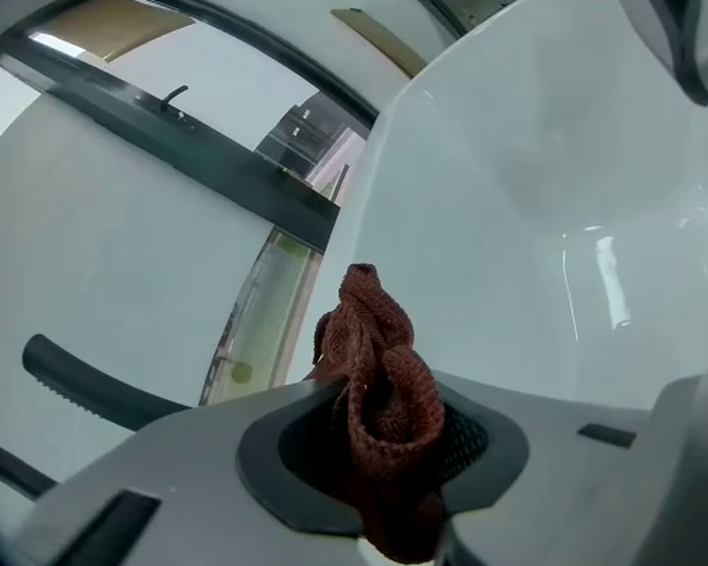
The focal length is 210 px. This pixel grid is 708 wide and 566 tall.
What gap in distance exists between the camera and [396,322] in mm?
113

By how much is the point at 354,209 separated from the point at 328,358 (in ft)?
0.475

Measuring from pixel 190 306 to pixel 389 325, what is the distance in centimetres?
58.4

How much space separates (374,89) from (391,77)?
0.116 meters

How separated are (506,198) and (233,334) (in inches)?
29.08

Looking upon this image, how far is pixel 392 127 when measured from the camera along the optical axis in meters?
0.250

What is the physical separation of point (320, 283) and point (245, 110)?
0.878m

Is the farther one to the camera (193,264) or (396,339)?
(193,264)

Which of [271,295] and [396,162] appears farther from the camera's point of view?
[271,295]

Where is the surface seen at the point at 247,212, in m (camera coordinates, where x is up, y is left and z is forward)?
(0.219, 0.340, 0.624)

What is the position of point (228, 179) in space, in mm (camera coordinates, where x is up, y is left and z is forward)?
(309, 387, 558)

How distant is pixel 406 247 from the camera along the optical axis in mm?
204

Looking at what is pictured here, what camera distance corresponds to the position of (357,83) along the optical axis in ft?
3.001

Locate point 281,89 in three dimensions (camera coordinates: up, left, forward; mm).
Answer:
(874, 352, 734)

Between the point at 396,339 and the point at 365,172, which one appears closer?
the point at 396,339

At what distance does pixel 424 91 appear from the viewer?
0.286 metres

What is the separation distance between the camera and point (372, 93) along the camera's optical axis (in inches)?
37.46

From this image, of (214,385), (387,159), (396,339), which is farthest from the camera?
(214,385)

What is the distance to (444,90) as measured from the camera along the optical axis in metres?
0.277

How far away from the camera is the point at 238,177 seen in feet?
1.873

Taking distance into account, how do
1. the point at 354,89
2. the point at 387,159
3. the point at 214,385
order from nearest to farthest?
the point at 387,159, the point at 214,385, the point at 354,89

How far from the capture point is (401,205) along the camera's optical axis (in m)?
0.214

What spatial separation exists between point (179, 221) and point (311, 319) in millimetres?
589
